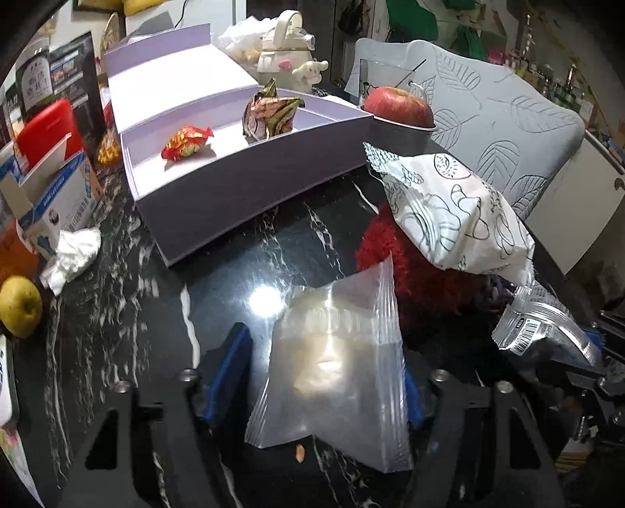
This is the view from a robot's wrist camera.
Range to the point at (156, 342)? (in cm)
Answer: 11.6
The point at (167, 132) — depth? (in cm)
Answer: 24.7
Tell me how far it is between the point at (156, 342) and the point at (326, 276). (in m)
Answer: 0.114
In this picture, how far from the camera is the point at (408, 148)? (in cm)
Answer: 21.8
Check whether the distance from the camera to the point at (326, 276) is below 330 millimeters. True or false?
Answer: True.
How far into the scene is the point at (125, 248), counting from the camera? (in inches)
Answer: 6.2
